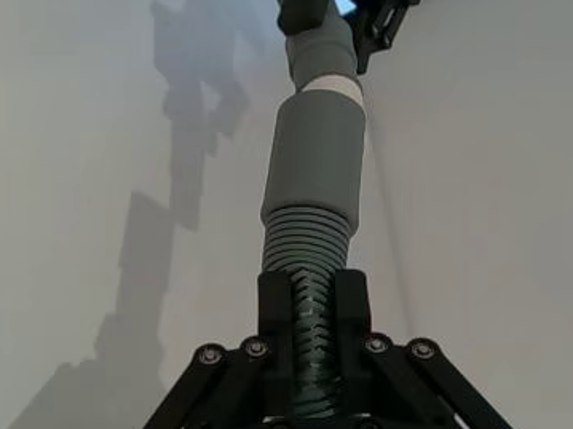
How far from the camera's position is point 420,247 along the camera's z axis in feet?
2.445

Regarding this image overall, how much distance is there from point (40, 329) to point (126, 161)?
0.125m

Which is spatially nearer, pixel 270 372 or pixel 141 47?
pixel 270 372

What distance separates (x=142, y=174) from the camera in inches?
14.19

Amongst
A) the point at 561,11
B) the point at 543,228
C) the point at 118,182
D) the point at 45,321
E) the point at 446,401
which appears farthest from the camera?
the point at 561,11

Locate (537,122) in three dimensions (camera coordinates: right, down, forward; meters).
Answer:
(0.305, -0.113, 0.760)

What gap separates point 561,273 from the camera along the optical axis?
62.4 cm

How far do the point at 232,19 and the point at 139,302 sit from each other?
1.154 feet

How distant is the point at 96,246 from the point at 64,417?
0.086 m

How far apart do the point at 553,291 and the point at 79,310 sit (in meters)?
0.493

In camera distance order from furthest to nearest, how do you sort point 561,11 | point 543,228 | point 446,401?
point 561,11
point 543,228
point 446,401

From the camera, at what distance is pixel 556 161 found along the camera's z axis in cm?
71.0

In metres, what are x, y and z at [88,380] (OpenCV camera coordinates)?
(-0.083, 0.070, 0.263)

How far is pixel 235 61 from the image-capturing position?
0.553 metres

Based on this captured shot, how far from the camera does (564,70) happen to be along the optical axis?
30.84 inches

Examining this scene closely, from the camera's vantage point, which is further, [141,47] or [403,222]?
[403,222]

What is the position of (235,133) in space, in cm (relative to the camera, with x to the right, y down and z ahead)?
(-4.1, -6.6, 50.5)

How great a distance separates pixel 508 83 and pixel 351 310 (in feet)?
2.454

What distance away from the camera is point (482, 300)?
65.7 cm

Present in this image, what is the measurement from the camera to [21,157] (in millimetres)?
272

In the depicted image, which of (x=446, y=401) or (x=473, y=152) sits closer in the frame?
(x=446, y=401)

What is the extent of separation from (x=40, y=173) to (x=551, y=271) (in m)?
0.520

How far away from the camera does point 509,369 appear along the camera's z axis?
0.598 metres
